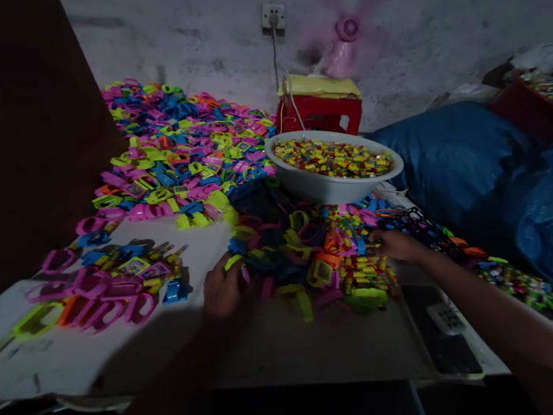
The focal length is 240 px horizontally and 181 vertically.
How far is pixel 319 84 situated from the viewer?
721 mm

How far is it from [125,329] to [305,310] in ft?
0.910

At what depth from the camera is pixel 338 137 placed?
674 mm

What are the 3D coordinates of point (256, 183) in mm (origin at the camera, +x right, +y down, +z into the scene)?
(-52, -89, 650)

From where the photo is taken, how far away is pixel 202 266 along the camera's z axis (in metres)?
0.504

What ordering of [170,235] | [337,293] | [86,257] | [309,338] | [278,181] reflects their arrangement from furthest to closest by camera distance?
[278,181] → [170,235] → [86,257] → [337,293] → [309,338]

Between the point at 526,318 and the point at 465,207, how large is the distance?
1.139 ft

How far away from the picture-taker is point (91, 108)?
610 millimetres

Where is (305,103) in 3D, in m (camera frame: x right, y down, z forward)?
(0.100, -0.463, 0.753)

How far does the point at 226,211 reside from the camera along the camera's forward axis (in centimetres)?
60.2

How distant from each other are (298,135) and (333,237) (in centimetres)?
41.6

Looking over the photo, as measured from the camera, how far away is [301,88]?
711 mm

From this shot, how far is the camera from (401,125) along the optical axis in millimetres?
747

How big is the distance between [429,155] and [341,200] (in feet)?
0.971

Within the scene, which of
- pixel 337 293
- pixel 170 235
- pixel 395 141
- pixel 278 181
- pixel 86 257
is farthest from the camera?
pixel 395 141

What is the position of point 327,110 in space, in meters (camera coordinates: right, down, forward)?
(0.176, -0.444, 0.773)

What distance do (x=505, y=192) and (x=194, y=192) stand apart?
27.11 inches

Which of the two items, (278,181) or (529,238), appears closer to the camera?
(529,238)

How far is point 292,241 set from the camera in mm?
504

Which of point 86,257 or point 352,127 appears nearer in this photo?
point 86,257

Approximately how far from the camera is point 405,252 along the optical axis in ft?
1.454

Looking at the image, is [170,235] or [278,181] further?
[278,181]

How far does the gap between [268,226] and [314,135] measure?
15.65 inches
